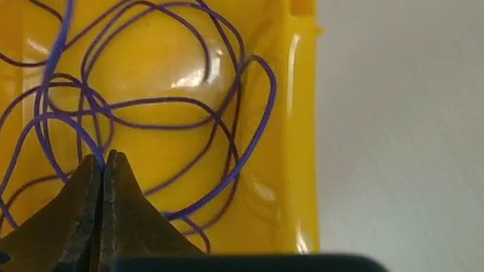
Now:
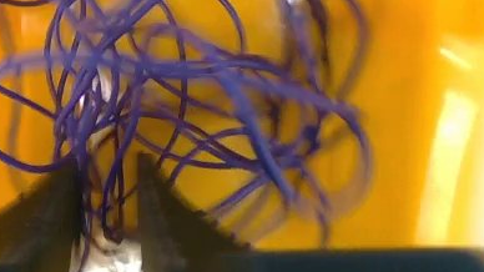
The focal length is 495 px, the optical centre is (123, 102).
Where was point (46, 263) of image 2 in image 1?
on the gripper
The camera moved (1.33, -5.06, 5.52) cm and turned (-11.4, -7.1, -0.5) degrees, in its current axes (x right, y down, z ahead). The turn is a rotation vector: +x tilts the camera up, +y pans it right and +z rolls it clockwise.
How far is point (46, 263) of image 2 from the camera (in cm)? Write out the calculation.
In image 1: it moves with the camera, so can't triangulate
Depth by eye ≈ 9.9 cm
